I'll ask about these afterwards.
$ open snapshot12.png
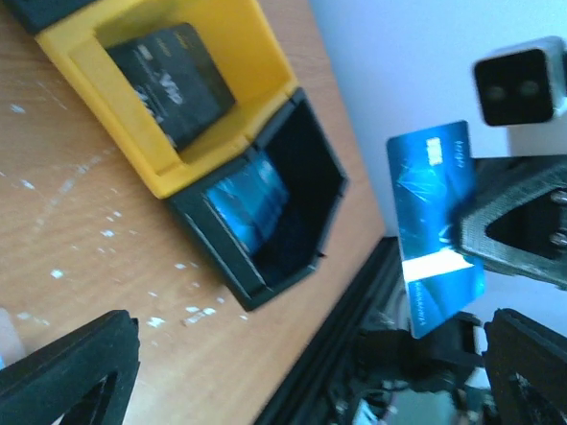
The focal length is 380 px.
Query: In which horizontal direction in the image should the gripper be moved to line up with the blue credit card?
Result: right
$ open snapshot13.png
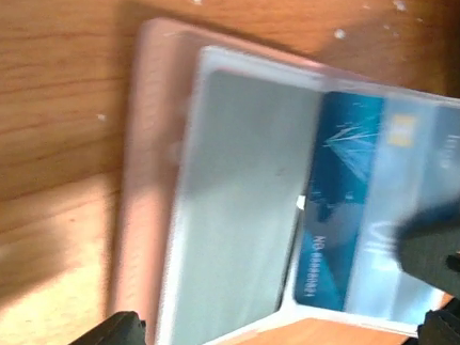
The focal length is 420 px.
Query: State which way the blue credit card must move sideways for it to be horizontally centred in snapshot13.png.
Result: left
